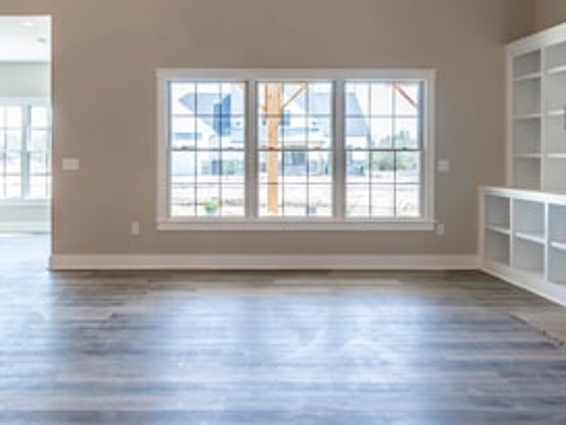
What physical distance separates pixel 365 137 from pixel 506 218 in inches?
66.4

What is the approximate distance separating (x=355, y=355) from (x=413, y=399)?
72cm

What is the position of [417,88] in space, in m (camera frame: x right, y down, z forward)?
(1.45, -1.38, 7.09)

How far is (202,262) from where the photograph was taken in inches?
273

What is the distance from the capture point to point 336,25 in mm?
6830

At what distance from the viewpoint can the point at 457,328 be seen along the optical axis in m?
4.82

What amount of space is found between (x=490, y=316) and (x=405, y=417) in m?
2.18

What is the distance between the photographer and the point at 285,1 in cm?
674

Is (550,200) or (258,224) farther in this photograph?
(258,224)

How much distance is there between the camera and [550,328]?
4.70m

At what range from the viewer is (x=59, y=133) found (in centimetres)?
666

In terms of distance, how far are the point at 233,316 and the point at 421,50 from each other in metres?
3.71

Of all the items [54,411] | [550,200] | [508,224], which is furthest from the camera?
[508,224]

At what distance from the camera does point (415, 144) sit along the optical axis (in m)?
7.14

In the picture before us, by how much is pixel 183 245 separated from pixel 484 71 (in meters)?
3.76

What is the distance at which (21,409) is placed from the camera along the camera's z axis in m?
3.20

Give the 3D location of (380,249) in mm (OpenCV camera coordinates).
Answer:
(1025, 377, 7103)

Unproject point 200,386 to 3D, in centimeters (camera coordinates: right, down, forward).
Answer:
(-46, 94, 357)

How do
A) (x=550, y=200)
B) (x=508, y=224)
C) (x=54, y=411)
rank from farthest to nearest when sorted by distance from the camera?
(x=508, y=224)
(x=550, y=200)
(x=54, y=411)

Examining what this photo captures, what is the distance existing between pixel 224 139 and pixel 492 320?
10.9ft

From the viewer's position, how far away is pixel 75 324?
473 cm
